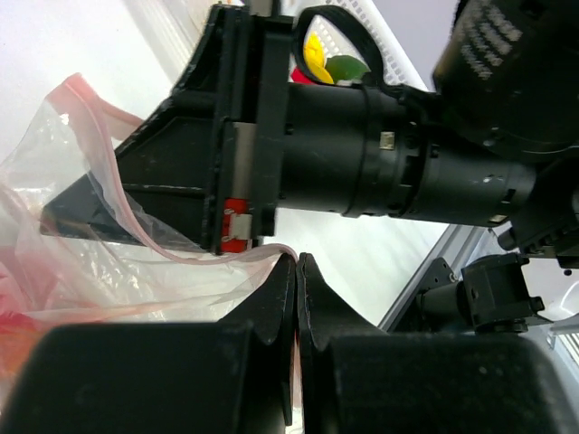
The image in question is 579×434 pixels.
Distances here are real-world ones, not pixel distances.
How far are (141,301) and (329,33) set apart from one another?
46.1cm

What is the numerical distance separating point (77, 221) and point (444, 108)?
158mm

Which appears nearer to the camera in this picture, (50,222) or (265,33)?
(265,33)

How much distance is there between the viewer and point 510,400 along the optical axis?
0.097 ft

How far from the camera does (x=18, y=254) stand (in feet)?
0.822

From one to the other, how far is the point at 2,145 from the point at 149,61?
0.167 m

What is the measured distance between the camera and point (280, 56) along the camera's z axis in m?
0.129

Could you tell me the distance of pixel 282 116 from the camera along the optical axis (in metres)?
0.129

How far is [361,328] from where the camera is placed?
7.6 centimetres

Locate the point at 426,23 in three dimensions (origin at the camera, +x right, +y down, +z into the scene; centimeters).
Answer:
(22.7, -33.3, 59.9)

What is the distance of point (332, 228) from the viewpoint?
1.440 ft

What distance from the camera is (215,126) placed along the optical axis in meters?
0.137

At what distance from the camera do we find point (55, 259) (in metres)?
0.262

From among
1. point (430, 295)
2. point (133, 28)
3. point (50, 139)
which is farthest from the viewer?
point (430, 295)

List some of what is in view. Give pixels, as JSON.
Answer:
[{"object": "zip-top bag", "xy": [73, 181]}]

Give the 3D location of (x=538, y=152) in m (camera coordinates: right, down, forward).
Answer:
(0.086, -0.023, 0.122)

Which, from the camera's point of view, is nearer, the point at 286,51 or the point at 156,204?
the point at 286,51

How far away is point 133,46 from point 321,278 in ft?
1.196
